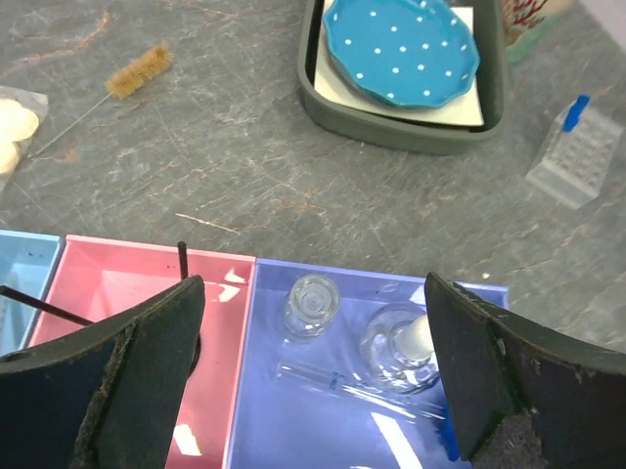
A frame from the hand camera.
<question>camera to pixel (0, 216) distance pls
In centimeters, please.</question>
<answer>37.1 centimeters</answer>
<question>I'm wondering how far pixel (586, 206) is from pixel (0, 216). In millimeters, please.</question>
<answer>668 millimeters</answer>
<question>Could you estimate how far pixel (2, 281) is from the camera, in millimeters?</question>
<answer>341 millimeters</answer>
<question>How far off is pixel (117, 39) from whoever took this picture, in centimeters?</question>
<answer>47.8 centimeters</answer>
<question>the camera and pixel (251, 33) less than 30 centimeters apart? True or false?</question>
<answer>false</answer>
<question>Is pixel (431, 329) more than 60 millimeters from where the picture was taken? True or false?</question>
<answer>true</answer>
